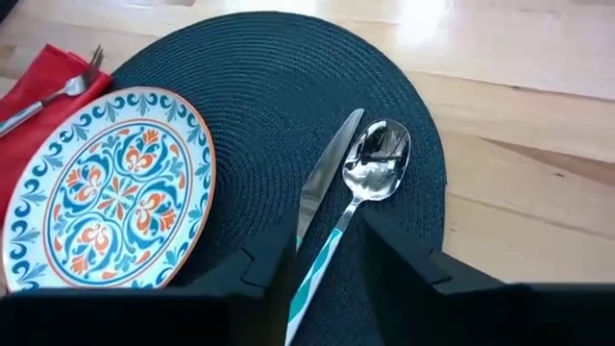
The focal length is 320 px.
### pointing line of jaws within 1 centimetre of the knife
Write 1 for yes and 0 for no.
0

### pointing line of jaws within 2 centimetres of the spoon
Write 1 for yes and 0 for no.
0

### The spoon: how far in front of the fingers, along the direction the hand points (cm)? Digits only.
10

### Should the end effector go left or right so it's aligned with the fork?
left

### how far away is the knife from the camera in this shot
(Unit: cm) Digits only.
23

